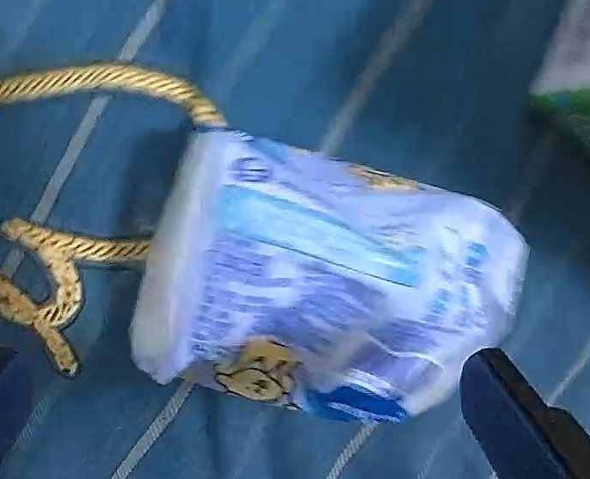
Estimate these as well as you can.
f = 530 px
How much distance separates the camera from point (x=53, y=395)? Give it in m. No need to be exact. 0.15 m
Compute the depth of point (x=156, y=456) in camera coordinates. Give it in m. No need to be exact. 0.16 m
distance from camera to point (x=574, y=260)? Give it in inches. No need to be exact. 7 in
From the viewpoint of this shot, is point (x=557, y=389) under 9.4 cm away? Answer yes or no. no
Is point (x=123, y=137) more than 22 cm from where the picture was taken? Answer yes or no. no
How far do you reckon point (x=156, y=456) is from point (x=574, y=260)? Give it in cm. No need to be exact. 16 cm
